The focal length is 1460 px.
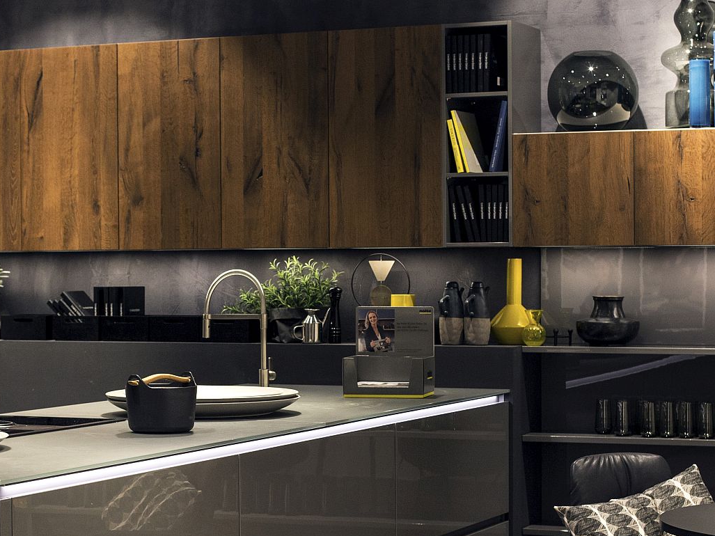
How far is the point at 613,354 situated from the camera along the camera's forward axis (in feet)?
20.5

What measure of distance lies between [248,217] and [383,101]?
2.65 ft

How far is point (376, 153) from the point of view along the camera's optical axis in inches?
252

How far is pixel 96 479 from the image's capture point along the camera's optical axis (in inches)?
139

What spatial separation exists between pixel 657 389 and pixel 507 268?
837 mm

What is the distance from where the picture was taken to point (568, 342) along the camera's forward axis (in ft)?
21.0

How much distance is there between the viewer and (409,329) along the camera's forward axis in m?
5.54

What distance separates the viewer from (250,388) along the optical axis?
4967mm

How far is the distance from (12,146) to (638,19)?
2951 mm

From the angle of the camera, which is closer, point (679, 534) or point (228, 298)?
point (679, 534)

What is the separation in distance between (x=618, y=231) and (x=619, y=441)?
874 mm

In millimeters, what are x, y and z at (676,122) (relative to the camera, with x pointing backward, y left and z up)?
(-6119, -1320, 603)

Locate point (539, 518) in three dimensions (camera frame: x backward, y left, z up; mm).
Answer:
(-6400, -802, -1103)

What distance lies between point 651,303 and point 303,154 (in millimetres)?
1655

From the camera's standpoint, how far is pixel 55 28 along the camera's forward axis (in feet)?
24.2

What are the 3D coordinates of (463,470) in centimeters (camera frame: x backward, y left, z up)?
(-562, -41, -78)

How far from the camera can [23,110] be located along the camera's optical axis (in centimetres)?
694

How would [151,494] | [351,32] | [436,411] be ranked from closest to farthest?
[151,494] < [436,411] < [351,32]

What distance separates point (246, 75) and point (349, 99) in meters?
0.51

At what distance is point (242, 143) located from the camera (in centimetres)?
660

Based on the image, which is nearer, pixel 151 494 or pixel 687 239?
pixel 151 494

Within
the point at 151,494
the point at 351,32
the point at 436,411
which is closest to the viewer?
the point at 151,494

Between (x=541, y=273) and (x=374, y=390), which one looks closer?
(x=374, y=390)
